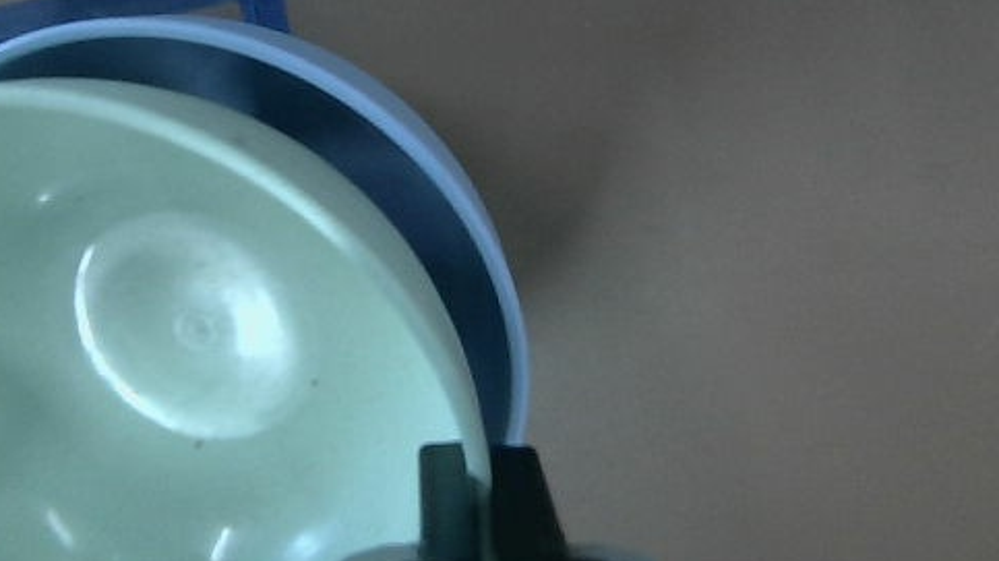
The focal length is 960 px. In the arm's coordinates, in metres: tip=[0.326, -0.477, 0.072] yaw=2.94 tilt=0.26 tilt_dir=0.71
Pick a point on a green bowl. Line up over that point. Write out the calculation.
Green bowl: at (98, 365)
Spot straight below the gripper: (508, 303)
Offset right in the image ~ -0.087 m
Offset up in the image ~ -0.002 m
Image right, in the arm's axes = (cos(yaw), sin(yaw)) = (cos(2.94), sin(2.94)) = (-0.980, 0.200)
Image up, in the arm's axes = (-sin(yaw), cos(yaw)) = (-0.200, -0.980)
Move = offset right * image right + offset up * image up = -0.087 * (-0.980, 0.200) + (-0.002) * (-0.200, -0.980) = (0.086, -0.015) m
Target = tip + move = (0.326, -0.477) + (0.086, -0.015) = (0.412, -0.492) m
Distance to move = sqrt(0.086**2 + (-0.015)**2) = 0.087 m
Already lined up (within 0.02 m)? 0.087 >= 0.02, so no
